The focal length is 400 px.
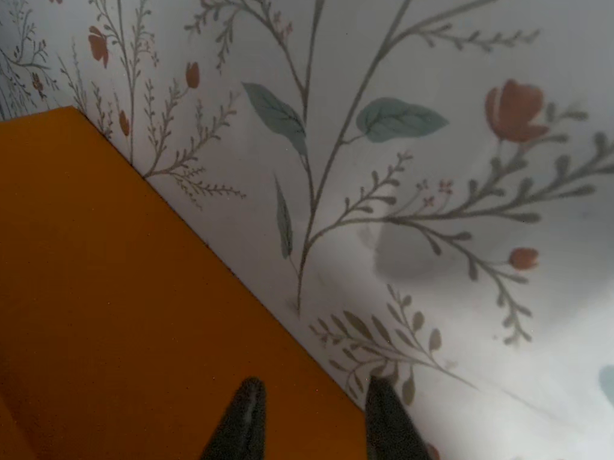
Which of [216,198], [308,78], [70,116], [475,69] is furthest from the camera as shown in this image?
[70,116]

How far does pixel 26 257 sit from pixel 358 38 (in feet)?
0.427

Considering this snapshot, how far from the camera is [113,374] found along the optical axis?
0.130 meters

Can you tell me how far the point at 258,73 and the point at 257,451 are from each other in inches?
3.57

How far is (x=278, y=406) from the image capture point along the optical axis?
0.459ft

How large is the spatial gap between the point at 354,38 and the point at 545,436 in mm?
101

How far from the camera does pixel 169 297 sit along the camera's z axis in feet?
0.501

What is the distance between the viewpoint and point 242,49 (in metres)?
0.118

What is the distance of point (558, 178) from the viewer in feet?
0.252

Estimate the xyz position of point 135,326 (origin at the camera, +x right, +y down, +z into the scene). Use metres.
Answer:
(-0.057, 0.029, 0.142)

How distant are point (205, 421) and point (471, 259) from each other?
91 mm

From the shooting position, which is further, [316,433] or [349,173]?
[316,433]

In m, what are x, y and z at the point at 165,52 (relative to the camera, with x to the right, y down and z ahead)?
(-0.052, -0.061, 0.144)

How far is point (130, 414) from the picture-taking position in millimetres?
125

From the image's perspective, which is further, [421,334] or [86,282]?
[86,282]

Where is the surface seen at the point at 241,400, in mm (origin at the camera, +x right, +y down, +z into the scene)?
(-14, 33, 90)

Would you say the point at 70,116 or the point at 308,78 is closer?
the point at 308,78

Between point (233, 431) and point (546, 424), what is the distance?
7.4 centimetres

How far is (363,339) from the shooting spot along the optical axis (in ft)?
0.436

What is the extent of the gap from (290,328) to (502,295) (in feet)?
0.276

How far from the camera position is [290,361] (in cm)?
15.1

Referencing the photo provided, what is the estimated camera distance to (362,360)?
5.41 inches

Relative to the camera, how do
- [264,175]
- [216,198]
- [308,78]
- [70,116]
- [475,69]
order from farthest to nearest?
[70,116] > [216,198] > [264,175] > [308,78] > [475,69]
